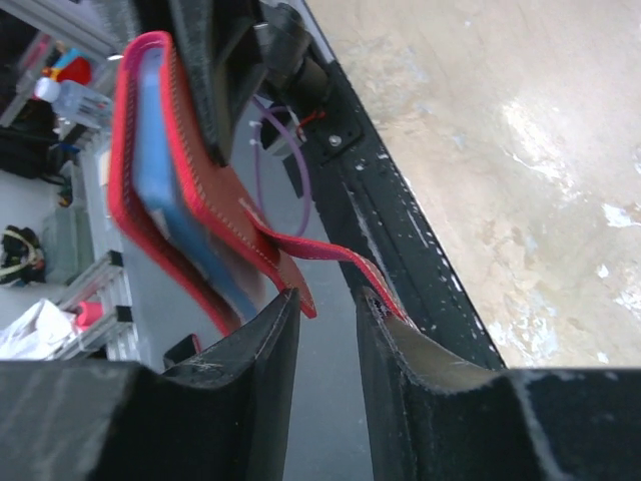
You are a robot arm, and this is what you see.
distance from point x=14, y=257 to point x=404, y=203?
(1) 435.1 cm (2) 248.5 cm
2
Estimate the distance between the camera and point x=462, y=250.
(1) 39.2 cm (2) 23.2 cm
1
Quick one: depth of point x=504, y=131?
(1) 14.3 cm (2) 38.8 cm (3) 23.5 cm
2
Can you measure point x=0, y=270 to point x=304, y=200?
(1) 232.3 cm (2) 117.3 cm
1
